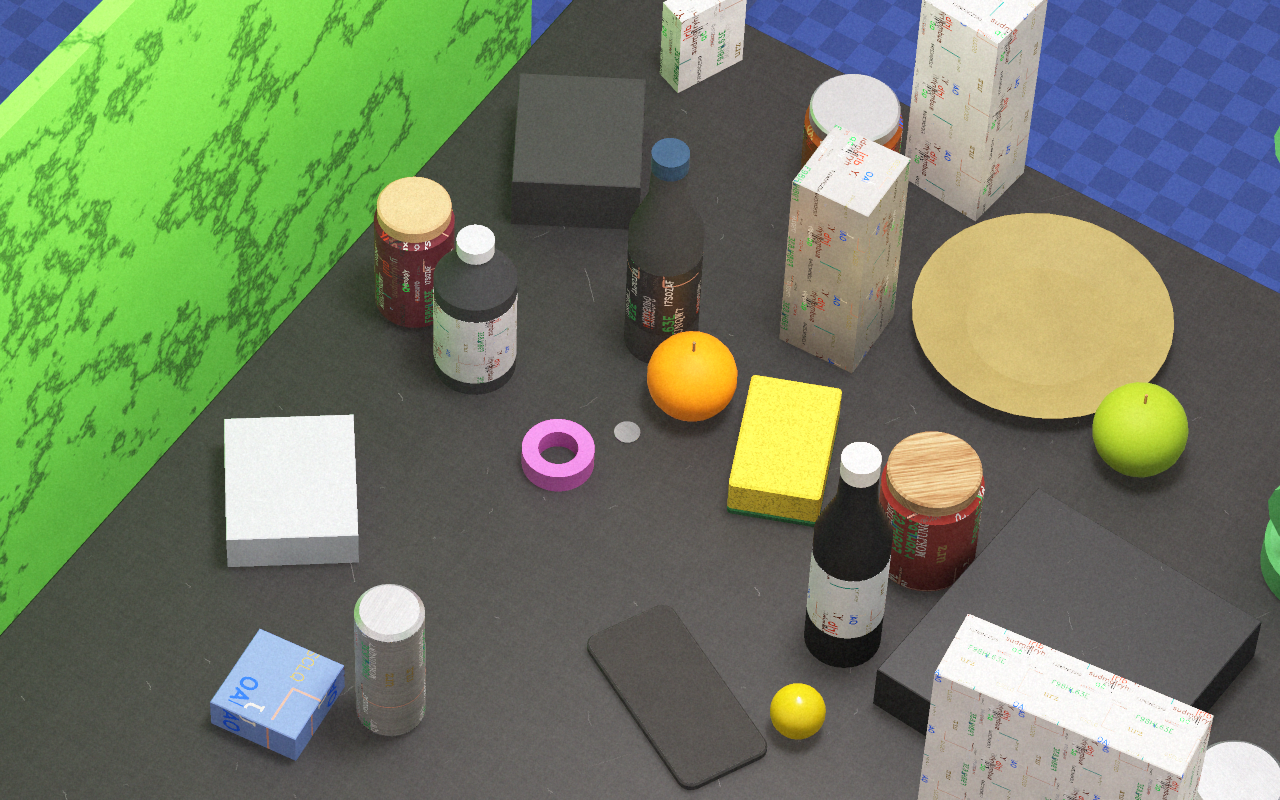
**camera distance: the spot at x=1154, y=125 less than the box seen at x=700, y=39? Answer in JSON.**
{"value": false}

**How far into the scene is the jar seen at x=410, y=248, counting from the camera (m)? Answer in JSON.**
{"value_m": 4.07}

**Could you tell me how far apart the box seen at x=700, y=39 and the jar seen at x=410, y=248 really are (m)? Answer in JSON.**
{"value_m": 0.36}

